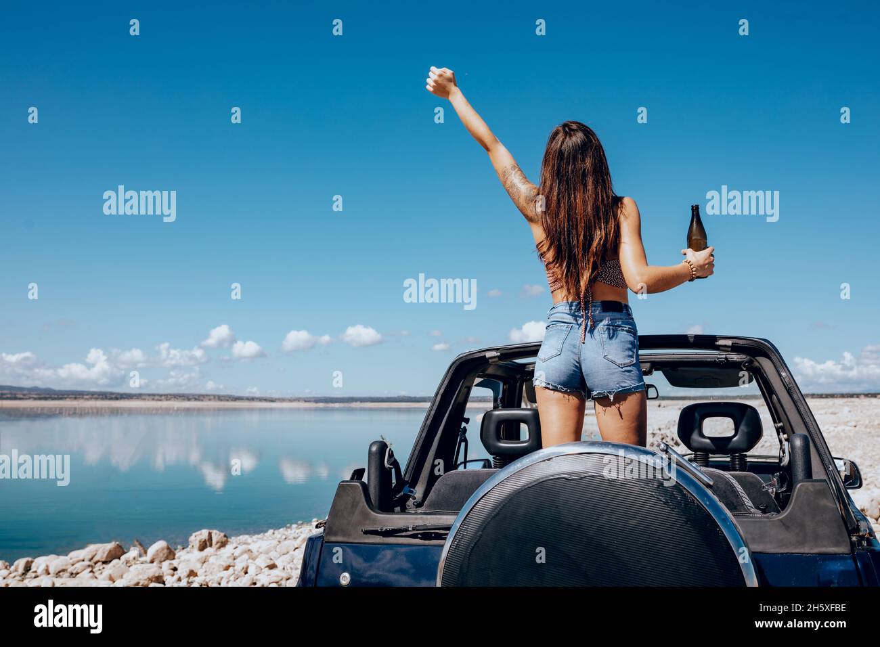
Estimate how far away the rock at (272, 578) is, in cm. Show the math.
Endpoints: (258, 579), (283, 579)
Physical span ~ 31.9 cm
Apparent span = 283 - 258 = 25 px
Focal length ~ 660 px
Distance = focal length * physical span / apparent span = 660 * 31.9 / 25 = 842.2 cm
